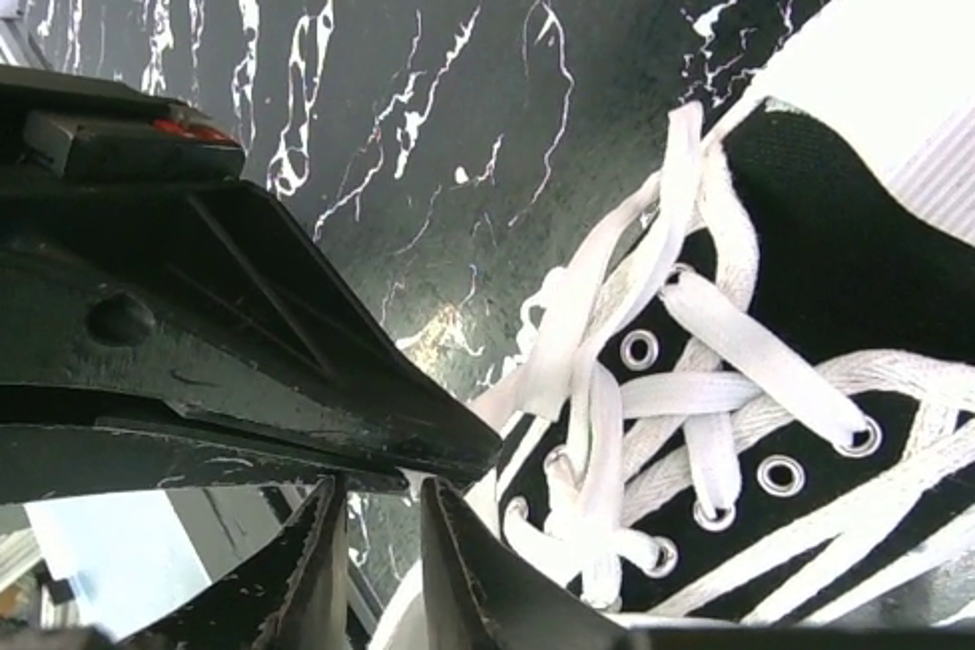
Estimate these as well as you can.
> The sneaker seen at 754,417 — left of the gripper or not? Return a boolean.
False
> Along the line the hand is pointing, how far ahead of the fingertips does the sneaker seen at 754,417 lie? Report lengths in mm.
Approx. 14 mm.
